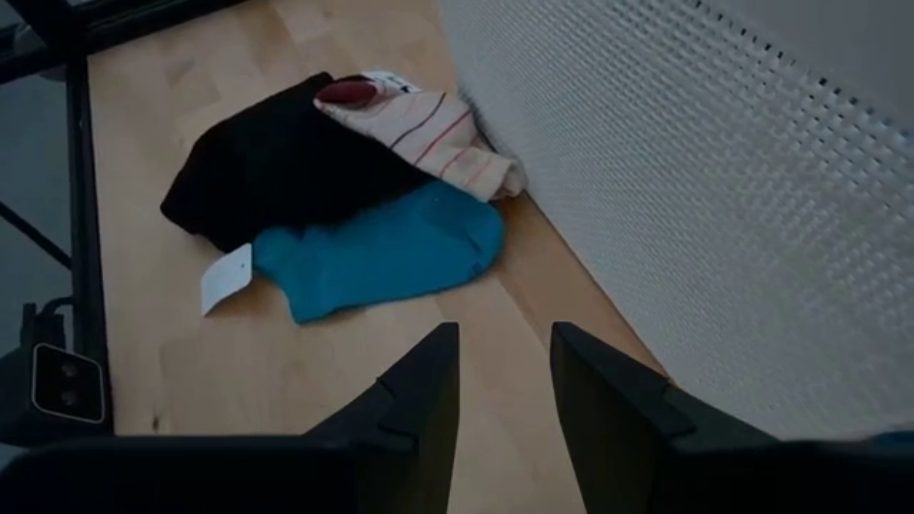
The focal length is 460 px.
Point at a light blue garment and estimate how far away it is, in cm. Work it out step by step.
Pixel: (417, 244)
Edges: (276, 282), (498, 217)
Size in the image = √((498 − 276)² + (282 − 217)²) = 231 px
True size ≈ 15.7 cm
Distance = focal length × true size / size in the image = 460 × 15.7 / 231 = 31.3 cm
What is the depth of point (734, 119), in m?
0.14
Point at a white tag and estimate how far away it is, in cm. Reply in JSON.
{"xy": [230, 273], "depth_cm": 31.5}
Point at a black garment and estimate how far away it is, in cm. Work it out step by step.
Pixel: (280, 169)
Edges: (175, 223), (359, 134)
Size in the image = √((359 − 175)² + (223 − 134)²) = 204 px
True size ≈ 14.6 cm
Distance = focal length × true size / size in the image = 460 × 14.6 / 204 = 32.9 cm
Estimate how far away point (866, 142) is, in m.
0.11
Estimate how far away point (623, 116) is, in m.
0.19
